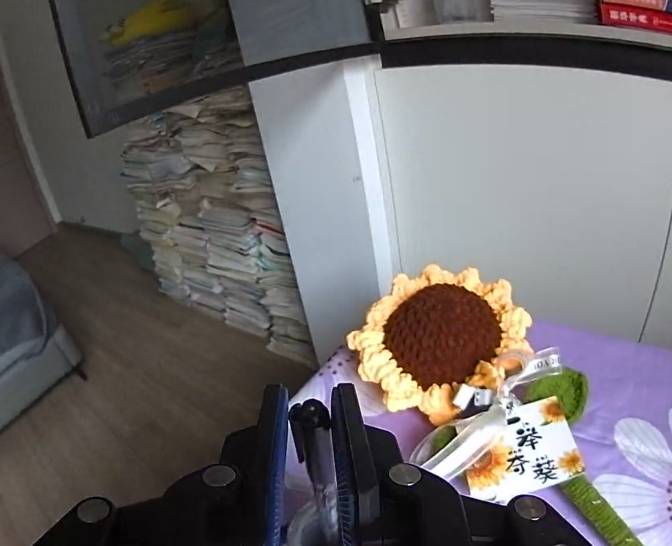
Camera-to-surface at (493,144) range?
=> about 62.7 centimetres
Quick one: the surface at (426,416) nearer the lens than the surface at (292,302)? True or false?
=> true
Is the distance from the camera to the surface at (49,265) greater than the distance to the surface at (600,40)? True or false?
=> true
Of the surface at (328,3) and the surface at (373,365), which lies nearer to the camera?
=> the surface at (373,365)
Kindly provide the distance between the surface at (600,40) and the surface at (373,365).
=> about 56.7 centimetres
